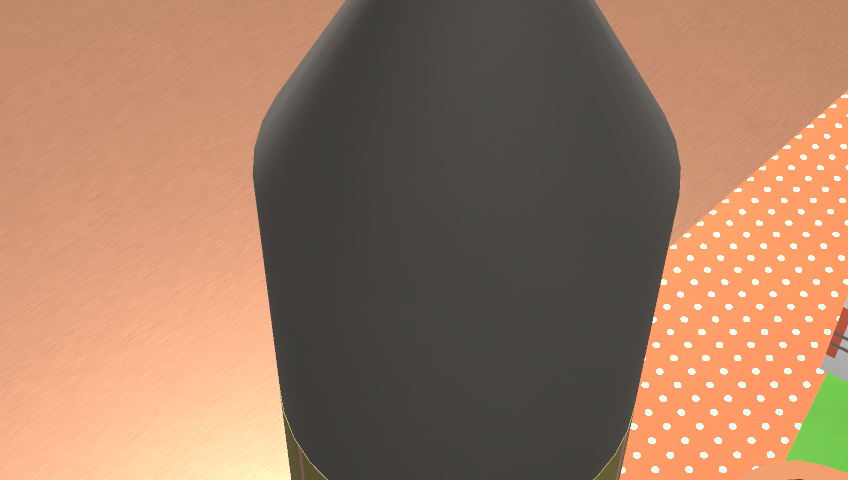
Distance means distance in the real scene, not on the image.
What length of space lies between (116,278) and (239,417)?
0.196 metres

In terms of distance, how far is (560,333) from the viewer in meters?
0.285

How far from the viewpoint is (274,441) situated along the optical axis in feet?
4.137

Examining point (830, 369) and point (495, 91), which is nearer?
point (495, 91)

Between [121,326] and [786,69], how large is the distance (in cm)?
73.1

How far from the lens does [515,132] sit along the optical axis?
0.865ft

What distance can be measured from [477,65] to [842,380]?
336 mm

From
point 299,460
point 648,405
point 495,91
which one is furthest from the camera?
point 648,405

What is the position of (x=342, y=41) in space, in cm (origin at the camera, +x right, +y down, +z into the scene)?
(-1.5, -3.7, 27.4)

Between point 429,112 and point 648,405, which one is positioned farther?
point 648,405

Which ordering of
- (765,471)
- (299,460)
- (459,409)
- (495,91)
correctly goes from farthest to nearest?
(765,471) → (299,460) → (459,409) → (495,91)

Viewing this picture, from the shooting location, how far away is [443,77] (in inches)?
10.21

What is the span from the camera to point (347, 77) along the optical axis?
272mm

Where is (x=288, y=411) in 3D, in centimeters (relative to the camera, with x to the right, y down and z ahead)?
(-3.2, 4.0, 34.9)

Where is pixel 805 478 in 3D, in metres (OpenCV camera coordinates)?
(0.129, 0.081, 0.502)

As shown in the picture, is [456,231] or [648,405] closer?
[456,231]

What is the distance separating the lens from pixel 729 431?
1.758 ft

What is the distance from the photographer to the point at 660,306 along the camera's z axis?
0.571 m

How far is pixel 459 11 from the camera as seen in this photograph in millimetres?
254

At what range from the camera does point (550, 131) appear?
26.6 cm

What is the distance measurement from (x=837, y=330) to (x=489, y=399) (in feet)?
0.890

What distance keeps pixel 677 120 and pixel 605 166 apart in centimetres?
124.9

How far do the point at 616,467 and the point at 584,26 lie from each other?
0.134 m
